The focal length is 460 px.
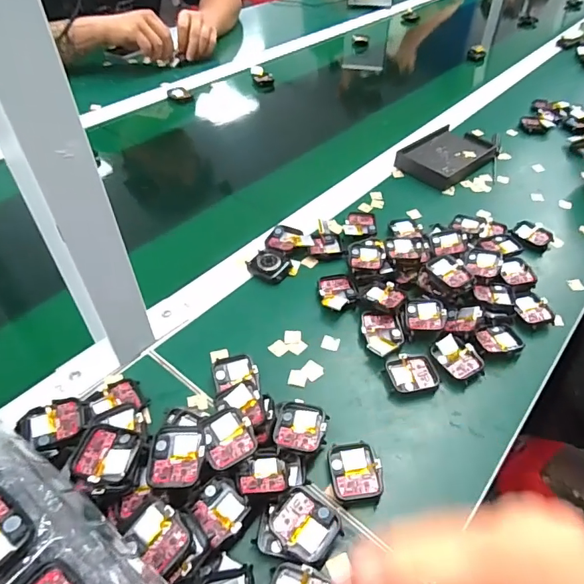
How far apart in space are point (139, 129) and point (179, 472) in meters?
1.122

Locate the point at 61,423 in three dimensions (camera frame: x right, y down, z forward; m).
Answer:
(-0.178, 0.102, 0.361)

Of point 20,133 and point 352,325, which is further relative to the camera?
point 352,325

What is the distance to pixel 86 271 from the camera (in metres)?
0.344

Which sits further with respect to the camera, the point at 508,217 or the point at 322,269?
the point at 508,217

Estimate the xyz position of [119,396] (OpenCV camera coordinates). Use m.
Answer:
(-0.144, 0.088, 0.388)

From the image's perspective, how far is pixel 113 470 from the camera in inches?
12.09

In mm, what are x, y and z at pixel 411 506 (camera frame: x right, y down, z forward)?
(90, 160, 336)

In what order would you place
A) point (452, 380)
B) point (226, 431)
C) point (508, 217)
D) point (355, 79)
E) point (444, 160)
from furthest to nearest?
point (355, 79) → point (444, 160) → point (508, 217) → point (452, 380) → point (226, 431)

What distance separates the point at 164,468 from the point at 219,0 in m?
1.100

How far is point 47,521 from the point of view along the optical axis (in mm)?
239

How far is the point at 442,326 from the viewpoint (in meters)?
0.428

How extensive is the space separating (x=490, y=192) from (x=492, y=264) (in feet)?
0.618

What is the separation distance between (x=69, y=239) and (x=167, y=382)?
14.9cm

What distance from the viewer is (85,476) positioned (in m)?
0.305

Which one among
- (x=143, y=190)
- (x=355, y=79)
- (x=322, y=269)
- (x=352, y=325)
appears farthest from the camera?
(x=355, y=79)

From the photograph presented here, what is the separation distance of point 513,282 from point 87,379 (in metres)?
0.429

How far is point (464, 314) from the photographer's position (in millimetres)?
447

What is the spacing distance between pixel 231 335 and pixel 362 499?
0.640 feet

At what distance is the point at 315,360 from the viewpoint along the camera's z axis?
0.424m

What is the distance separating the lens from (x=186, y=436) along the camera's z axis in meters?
0.329

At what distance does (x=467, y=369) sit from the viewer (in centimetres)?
40.6
